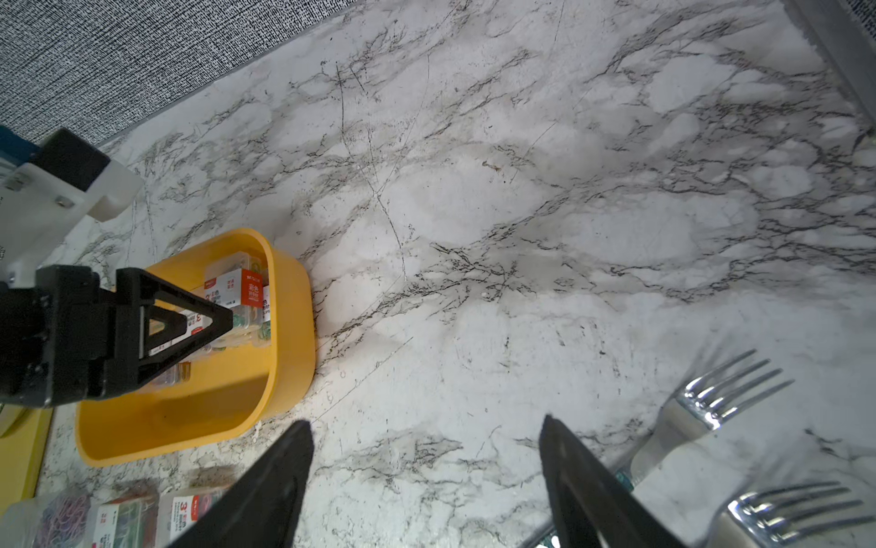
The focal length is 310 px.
Input: The yellow tray at column 247, row 383 stays where it is. Does the fork at column 758, row 522 need to move up or down in the image to get there? Return JSON.
Output: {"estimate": "up"}
Input: i need to know: does the fork at column 758, row 522 go farther from the camera or closer to the camera when it's moved to the yellow tray at column 247, row 383? Return JSON.
Output: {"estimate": "farther"}
Input: To get to the yellow tray at column 247, row 383 in this view, which way must the fork at column 758, row 522 slide, left or right? Return JSON.
Output: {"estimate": "left"}
